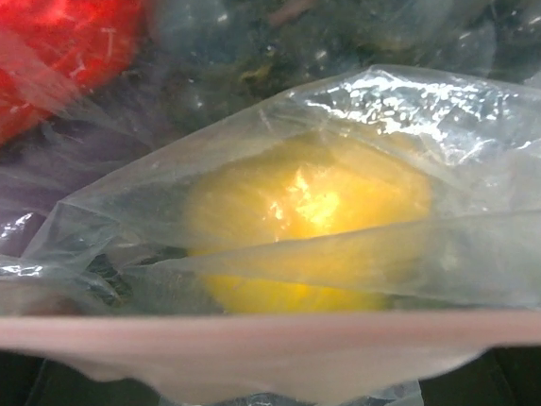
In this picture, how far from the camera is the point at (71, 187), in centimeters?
15.5 cm, roughly.
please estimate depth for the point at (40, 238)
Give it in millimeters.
Maybe 150 mm.
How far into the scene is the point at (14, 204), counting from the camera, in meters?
Around 0.149 m.
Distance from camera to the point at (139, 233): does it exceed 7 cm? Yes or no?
Yes
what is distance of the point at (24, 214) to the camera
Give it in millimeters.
Looks like 151 mm.
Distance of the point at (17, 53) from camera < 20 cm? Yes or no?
Yes
